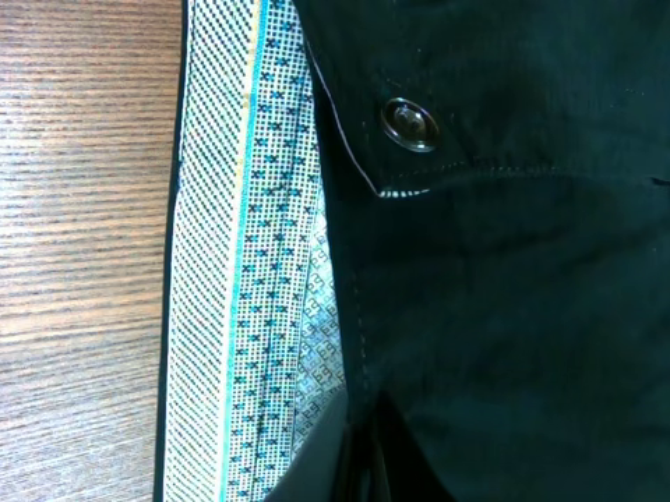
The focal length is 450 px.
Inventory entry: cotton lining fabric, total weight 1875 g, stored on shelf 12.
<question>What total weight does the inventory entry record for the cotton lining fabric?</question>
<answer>The recorded total weight is 1875 g.</answer>
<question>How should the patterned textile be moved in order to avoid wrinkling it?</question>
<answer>Lift it gently and keep it flat.</answer>
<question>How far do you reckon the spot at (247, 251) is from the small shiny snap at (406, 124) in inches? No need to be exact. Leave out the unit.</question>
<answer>3</answer>
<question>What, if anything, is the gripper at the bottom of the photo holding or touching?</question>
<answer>The gripper appears to be touching the edge of the dark fabric.</answer>
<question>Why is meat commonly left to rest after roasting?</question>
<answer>To help it retain its juices.</answer>
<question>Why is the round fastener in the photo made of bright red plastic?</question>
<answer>It is not red; it looks shiny and metallic.</answer>
